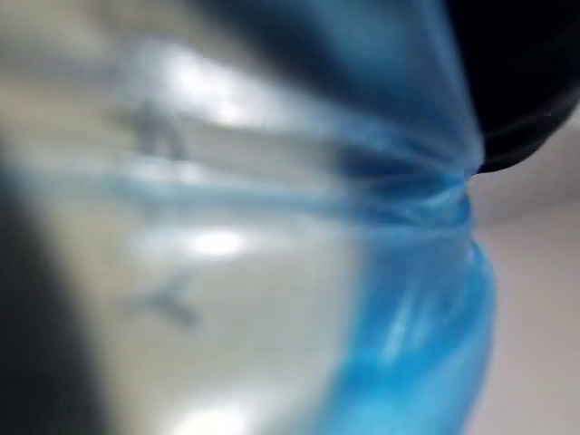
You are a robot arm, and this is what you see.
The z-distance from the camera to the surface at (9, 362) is 141 mm.
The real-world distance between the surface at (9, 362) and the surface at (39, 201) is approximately 91 mm.
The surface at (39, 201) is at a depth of 125 mm.
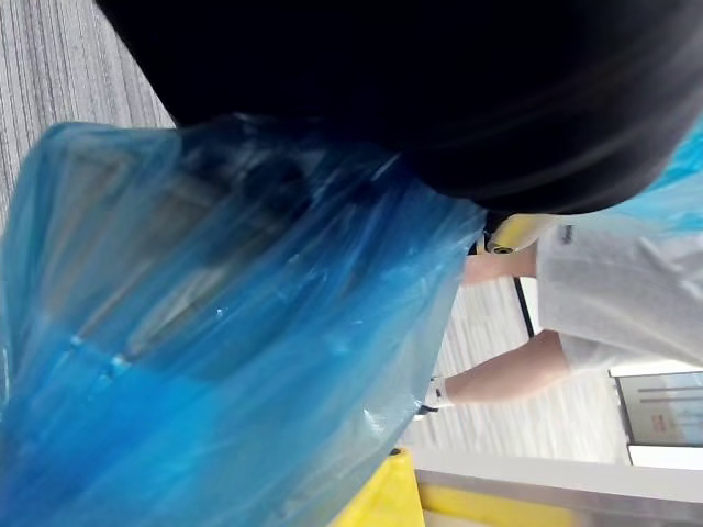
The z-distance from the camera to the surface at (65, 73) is 597 mm.
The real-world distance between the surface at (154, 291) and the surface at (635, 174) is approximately 98 mm.
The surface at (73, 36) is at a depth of 615 mm.
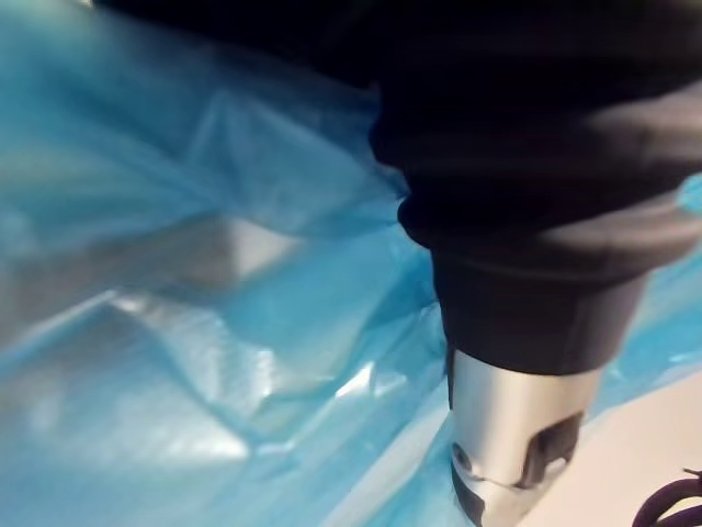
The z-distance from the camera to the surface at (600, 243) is 63 mm.
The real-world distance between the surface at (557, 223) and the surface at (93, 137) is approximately 122 mm.
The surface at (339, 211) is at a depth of 111 mm.
